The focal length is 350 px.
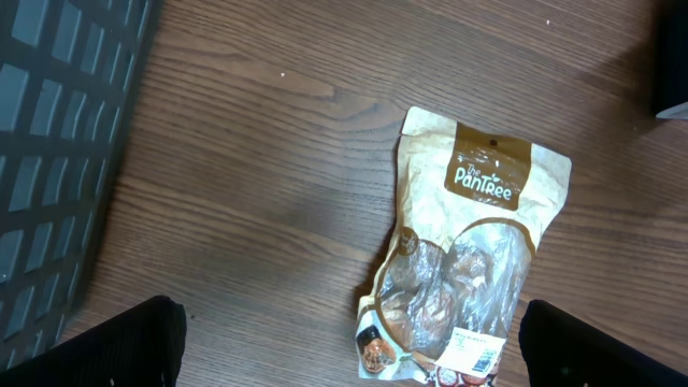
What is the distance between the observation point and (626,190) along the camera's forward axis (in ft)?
1.069

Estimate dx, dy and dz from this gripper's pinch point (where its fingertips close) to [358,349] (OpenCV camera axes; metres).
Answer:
(0.012, 0.094, 0.189)

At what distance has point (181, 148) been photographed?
0.930 feet

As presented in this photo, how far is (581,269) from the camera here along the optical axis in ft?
1.069

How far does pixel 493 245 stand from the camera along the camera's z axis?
28.7cm

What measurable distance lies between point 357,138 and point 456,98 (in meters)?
0.094

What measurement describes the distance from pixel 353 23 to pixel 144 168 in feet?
0.687

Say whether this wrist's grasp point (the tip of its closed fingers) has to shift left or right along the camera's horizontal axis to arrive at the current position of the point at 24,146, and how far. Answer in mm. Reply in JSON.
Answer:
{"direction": "left", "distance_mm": 144}

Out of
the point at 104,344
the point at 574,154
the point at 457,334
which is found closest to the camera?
the point at 104,344

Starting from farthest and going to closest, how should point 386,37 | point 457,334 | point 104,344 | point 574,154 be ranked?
point 574,154 → point 386,37 → point 457,334 → point 104,344

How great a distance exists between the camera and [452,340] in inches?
10.84

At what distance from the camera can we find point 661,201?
1.083 feet

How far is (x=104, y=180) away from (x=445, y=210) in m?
0.254

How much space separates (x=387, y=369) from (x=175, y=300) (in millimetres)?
184

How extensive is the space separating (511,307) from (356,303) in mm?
129

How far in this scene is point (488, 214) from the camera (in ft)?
0.946

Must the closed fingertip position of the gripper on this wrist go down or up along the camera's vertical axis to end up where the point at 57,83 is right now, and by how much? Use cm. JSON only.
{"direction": "up", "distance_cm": 8.7}

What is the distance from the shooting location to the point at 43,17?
5.89 inches

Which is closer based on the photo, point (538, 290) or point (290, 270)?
point (290, 270)

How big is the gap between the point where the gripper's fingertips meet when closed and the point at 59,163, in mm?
183

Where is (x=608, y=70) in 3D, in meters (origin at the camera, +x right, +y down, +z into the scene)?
(0.243, -0.113, 0.317)

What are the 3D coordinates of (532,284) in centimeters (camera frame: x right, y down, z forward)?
(17.4, 8.4, 32.2)

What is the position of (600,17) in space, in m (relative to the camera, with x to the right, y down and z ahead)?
(0.232, -0.160, 0.314)

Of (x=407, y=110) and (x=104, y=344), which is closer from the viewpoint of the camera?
(x=104, y=344)

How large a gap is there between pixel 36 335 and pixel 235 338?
135mm

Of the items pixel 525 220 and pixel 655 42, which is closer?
pixel 525 220

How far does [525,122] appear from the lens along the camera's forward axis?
0.312 meters
